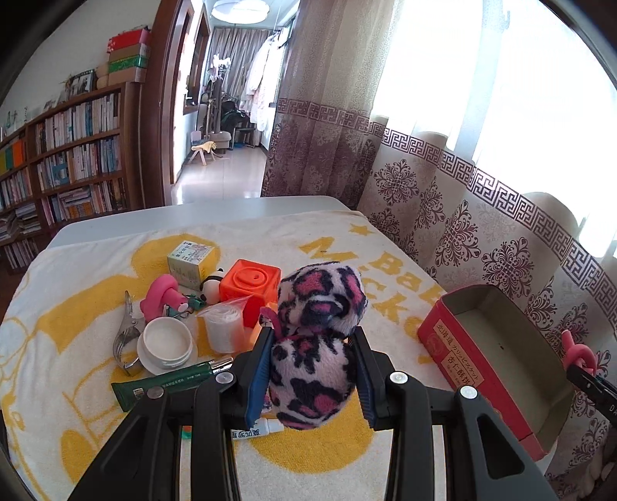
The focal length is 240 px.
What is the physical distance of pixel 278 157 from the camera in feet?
2.111

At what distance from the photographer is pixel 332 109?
500mm

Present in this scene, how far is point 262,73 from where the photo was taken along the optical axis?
218.4cm

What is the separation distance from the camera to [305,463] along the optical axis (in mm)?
147

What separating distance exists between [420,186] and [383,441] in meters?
0.608

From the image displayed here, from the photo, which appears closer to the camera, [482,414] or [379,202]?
[482,414]

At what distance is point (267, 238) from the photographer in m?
0.411

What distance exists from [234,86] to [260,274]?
4274 mm

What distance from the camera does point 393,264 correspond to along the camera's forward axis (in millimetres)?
407

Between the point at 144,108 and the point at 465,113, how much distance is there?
59.15 inches

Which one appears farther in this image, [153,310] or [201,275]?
[201,275]

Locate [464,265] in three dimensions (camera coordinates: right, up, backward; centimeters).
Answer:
(29.9, 1.0, -39.7)

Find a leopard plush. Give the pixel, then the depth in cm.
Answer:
(316, 328), 10.4 cm

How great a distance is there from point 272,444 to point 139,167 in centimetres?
156.1

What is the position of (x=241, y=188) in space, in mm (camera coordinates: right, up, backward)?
(-764, 891, -2391)

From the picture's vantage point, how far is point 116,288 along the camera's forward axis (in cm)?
24.8

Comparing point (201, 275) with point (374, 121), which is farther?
point (374, 121)

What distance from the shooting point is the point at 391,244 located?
18.55 inches
